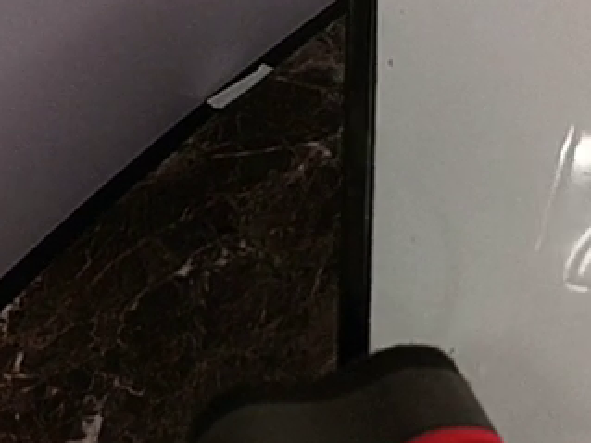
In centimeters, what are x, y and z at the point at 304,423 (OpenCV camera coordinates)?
(0.1, 2.4, 7.4)

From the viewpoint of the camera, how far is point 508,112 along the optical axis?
0.118m

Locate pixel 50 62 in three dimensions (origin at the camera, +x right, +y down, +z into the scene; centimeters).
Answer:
(-13.2, -8.5, 31.8)

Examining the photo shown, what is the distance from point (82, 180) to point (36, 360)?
0.129 metres

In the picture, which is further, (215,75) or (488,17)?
(215,75)

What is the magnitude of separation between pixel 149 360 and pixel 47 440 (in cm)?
5.8

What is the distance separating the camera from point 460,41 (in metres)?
0.118

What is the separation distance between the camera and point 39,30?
0.998 ft

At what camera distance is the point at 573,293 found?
117mm

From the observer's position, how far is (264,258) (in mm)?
315

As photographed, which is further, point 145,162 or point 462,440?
point 145,162

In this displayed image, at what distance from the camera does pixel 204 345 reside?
10.97 inches

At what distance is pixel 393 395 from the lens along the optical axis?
0.075m

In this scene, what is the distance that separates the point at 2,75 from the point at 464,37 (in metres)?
0.254

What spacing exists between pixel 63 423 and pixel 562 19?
23.9cm

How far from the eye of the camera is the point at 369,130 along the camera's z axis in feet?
0.399

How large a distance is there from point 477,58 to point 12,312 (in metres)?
0.263

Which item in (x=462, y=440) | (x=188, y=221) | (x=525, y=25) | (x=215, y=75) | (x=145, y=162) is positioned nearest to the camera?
(x=462, y=440)

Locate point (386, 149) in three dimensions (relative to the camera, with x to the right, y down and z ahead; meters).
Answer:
(0.017, -0.014, 0.120)

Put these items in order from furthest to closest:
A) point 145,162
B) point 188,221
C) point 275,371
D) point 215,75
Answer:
point 215,75
point 145,162
point 188,221
point 275,371

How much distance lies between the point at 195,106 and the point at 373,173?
344mm

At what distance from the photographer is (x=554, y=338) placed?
0.118 metres

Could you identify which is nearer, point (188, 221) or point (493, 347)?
point (493, 347)
